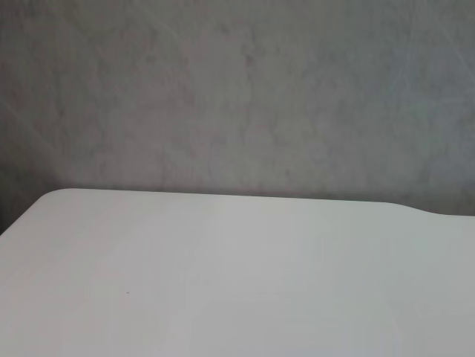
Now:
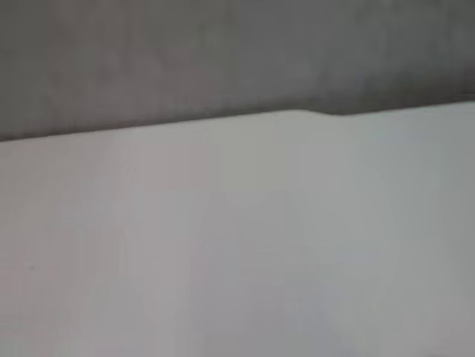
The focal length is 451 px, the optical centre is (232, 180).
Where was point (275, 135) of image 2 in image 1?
[368, 219]
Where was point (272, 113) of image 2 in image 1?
[362, 201]
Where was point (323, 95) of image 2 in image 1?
[416, 191]
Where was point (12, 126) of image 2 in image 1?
[119, 175]
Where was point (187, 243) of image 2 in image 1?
[286, 294]
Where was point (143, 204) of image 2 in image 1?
[238, 255]
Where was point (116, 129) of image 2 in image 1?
[210, 193]
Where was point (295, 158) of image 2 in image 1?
[392, 240]
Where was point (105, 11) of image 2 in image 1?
[232, 83]
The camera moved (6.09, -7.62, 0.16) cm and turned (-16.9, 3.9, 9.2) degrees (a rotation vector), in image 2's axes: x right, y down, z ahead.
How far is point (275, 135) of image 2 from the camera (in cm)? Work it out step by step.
In image 1: (368, 219)
Lens distortion: small
Corrected for the turn = (368, 219) rotated by (16.9, -3.9, -9.2) degrees = (332, 65)
Shift in y = 65 - 135 = -70 px
Pixels from centre = 65 - 180 = -115 px
Depth = (focal length * move down - pixels from centre * move ahead) / shift = (451 * (-7.62) - (-115) * 0.16) / (-70) = (-3436.62 - (-18.4)) / (-70) = -3418.22 / (-70) = 48.8 cm
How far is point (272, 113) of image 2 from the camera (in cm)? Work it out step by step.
In image 1: (362, 201)
Lens distortion: small
Corrected for the turn = (362, 201) rotated by (16.9, -3.9, -9.2) degrees = (324, 48)
Shift in y = 48 - 113 = -65 px
Pixels from centre = 48 - 180 = -132 px
Depth = (focal length * move down - pixels from centre * move ahead) / shift = (451 * (-7.62) - (-132) * 0.16) / (-65) = (-3436.62 - (-21.12)) / (-65) = -3415.5 / (-65) = 52.5 cm
